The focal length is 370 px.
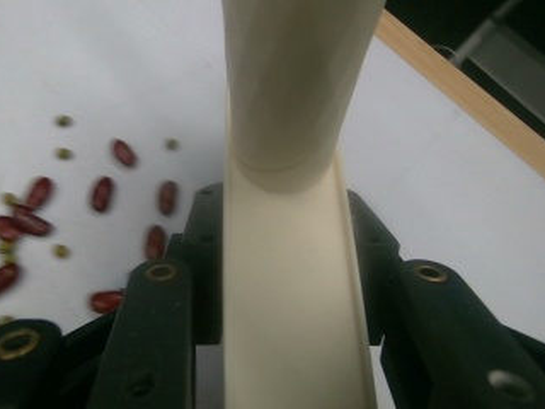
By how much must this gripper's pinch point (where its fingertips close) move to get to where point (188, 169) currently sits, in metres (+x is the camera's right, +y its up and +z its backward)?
(-0.038, 0.022, -0.055)

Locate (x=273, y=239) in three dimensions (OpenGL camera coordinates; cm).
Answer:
(0.0, -0.8, -8.2)

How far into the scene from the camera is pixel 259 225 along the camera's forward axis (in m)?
0.084

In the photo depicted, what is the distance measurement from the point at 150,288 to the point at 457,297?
55mm

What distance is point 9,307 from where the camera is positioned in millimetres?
113

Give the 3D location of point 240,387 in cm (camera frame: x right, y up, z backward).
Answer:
(-0.6, -3.2, -6.5)

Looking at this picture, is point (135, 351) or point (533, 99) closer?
point (135, 351)

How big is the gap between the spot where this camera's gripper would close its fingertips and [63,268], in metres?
0.077

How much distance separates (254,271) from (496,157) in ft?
0.840

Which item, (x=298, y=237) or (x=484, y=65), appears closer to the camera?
(x=298, y=237)

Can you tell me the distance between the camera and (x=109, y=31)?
0.193m

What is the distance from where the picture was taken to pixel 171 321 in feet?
0.192

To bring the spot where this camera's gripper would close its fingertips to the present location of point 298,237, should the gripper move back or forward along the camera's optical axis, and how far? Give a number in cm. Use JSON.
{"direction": "back", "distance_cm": 3.0}

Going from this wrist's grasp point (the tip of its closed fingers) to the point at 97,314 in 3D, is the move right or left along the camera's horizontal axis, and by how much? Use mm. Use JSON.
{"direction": "left", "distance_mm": 60}

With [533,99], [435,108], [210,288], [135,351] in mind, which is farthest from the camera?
[533,99]

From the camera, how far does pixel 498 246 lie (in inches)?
8.80

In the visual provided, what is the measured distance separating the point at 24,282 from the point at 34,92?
0.290 feet

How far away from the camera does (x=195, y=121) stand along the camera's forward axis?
184 mm

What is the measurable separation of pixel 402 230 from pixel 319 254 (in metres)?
0.133

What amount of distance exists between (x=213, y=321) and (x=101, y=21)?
0.191 metres

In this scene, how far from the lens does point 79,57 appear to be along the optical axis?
0.177 meters

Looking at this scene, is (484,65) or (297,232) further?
(484,65)

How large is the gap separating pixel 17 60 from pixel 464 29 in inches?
62.15

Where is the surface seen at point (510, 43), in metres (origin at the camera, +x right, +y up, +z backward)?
(0.811, 0.552, -1.330)

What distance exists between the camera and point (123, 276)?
0.434 ft

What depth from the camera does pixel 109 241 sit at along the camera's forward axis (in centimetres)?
13.7

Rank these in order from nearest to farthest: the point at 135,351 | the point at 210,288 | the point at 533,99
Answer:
the point at 135,351 → the point at 210,288 → the point at 533,99
